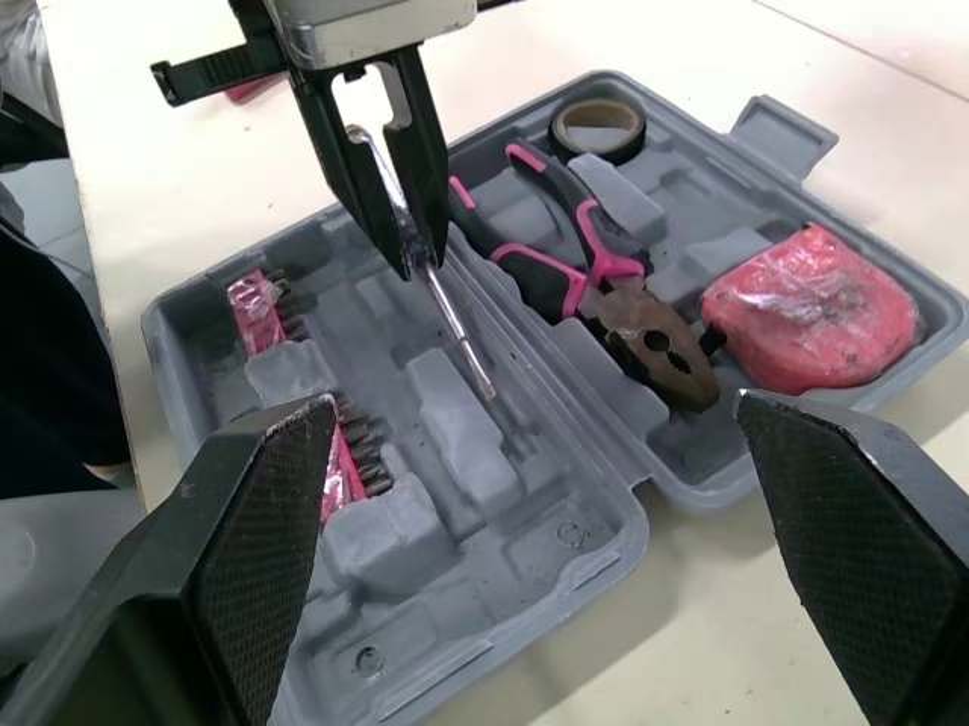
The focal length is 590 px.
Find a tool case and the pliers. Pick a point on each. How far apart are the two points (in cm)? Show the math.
Tool case: pixel (509, 521), depth ≈ 18.2 cm
Pliers: pixel (644, 333), depth ≈ 20.1 cm
Difference across the image ≈ 7.5 cm
Depth difference = 20.1 − 18.2 = 1.9 cm
Total distance = √(difference across the image² + depth difference²) = √(7.5² + 1.9²) = 7.7 cm
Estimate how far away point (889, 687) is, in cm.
6.5
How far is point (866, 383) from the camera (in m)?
0.18
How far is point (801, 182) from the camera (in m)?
0.22
